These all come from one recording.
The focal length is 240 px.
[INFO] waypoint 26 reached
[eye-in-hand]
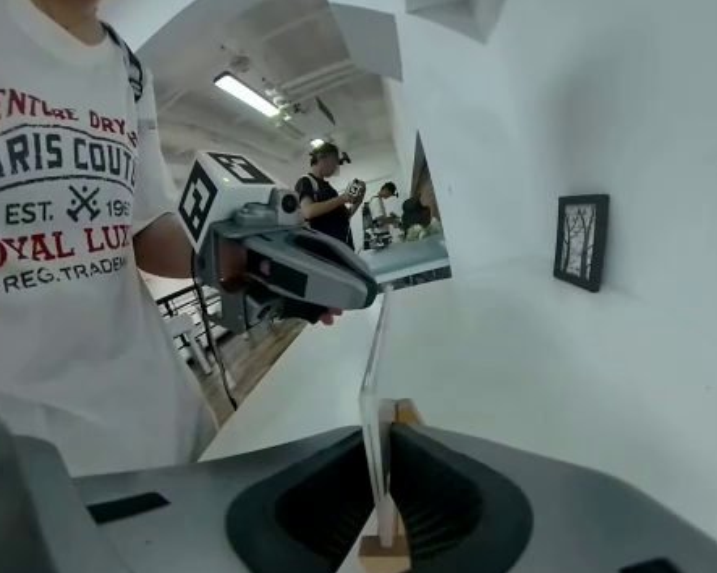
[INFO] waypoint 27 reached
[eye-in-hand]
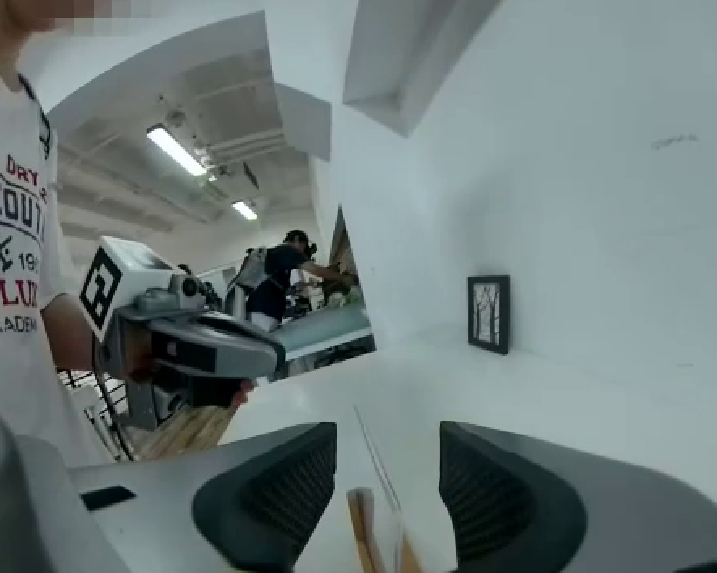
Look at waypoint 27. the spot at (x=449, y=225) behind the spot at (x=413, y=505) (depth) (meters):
0.37
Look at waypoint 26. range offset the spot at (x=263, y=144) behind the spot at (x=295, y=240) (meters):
3.75
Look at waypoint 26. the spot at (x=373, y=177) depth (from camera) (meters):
4.43
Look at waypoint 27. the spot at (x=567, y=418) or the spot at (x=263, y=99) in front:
spot at (x=567, y=418)
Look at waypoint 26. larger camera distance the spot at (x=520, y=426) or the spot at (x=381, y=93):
spot at (x=381, y=93)
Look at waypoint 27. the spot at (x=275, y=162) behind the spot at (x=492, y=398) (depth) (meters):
3.42
